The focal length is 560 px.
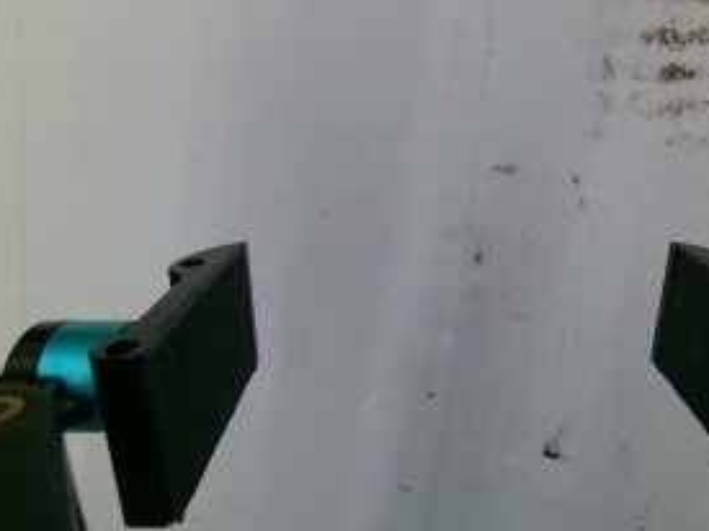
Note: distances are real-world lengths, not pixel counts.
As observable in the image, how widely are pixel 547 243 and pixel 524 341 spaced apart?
3.6cm

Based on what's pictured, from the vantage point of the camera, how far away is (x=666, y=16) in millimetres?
166

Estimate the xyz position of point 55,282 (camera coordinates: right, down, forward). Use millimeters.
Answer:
(-121, 7, 240)

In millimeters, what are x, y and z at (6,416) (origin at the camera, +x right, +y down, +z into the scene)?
(-39, 17, 67)

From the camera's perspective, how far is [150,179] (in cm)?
22.1

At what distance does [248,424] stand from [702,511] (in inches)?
6.74

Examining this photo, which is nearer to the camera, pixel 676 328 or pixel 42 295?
pixel 676 328

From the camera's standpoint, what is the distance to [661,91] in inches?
6.67

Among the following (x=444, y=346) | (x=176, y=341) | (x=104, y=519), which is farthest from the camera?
(x=104, y=519)

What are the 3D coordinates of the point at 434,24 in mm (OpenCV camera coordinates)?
(27, -81, 185)

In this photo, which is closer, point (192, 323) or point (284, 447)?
point (192, 323)

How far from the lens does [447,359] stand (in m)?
0.202

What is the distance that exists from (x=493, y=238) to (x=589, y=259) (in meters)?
0.033

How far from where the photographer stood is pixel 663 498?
18.9 cm

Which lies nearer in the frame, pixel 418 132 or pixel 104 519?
pixel 418 132

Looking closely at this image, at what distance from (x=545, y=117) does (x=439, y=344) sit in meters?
0.087

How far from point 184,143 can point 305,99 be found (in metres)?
0.050

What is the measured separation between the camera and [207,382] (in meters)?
0.087

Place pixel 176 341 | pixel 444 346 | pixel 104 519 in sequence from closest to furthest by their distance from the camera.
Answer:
pixel 176 341 < pixel 444 346 < pixel 104 519

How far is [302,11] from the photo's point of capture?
7.72 inches

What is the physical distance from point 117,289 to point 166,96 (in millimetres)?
79

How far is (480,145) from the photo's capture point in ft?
0.613

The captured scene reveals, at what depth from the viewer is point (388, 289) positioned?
0.668ft
